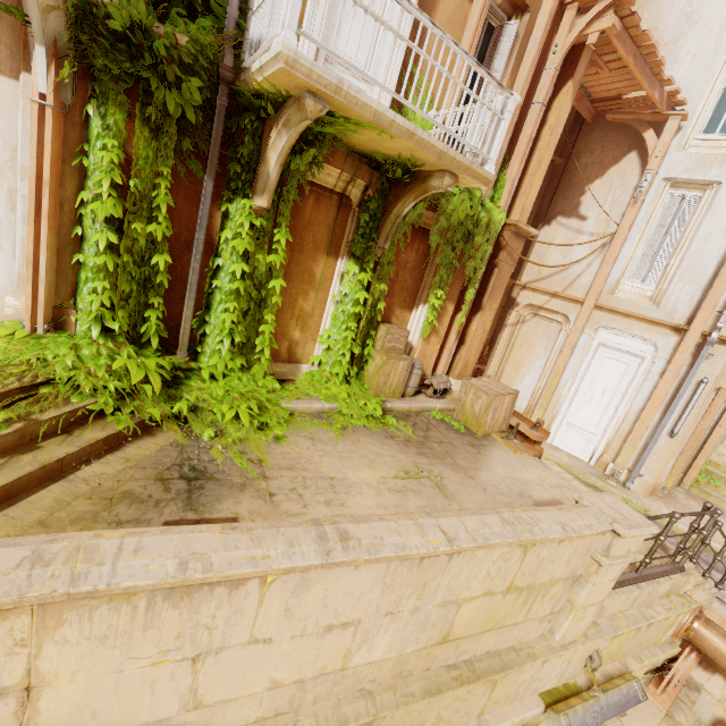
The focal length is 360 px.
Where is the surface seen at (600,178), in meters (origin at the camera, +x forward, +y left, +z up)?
(10.70, -7.00, 5.43)

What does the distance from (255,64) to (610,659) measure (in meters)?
8.57

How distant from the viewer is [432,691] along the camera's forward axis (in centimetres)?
307

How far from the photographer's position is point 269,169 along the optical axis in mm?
5125

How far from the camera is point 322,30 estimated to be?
3.80 meters

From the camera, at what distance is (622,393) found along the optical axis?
1050cm

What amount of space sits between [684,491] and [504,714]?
1103 cm

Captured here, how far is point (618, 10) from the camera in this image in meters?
7.14

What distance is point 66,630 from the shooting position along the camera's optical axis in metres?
1.69

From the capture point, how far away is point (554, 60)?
755 cm

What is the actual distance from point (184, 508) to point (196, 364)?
2798 millimetres

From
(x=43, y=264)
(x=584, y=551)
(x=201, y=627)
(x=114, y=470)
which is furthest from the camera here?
(x=43, y=264)

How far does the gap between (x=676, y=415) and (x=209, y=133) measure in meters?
12.2

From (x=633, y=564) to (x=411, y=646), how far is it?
394 cm

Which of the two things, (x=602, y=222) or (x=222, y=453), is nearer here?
(x=222, y=453)

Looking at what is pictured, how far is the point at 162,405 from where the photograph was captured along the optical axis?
493 cm

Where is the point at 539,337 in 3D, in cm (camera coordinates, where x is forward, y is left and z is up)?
(1204, -585, 85)

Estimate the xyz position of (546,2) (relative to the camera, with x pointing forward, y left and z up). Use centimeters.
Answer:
(703, -355, 698)

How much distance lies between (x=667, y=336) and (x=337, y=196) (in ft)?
30.9

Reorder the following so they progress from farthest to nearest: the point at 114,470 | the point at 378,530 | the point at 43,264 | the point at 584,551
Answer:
the point at 43,264 > the point at 114,470 > the point at 584,551 > the point at 378,530

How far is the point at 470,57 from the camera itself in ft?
15.6

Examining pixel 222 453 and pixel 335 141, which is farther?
pixel 335 141
